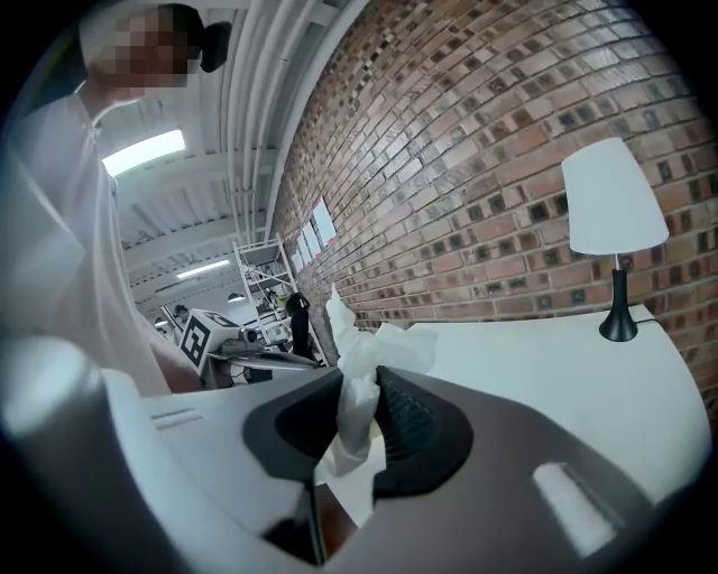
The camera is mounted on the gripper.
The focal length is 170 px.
- Is point (298, 219) further away from the camera than point (481, 194)? Write 1 for yes and 0 for no.
- 1
- How far off is point (486, 167) from whoever took this picture in centimeters?
- Close to 34.9 cm.
- Could you figure out which of point (292, 268) and point (202, 289) is farther away?
- Point (202, 289), I'd say.
- the depth at point (338, 409) in centimeters?
- 9.3 cm, roughly.
- the depth at point (365, 412) in centimeters?
- I'd say 9.1 cm.
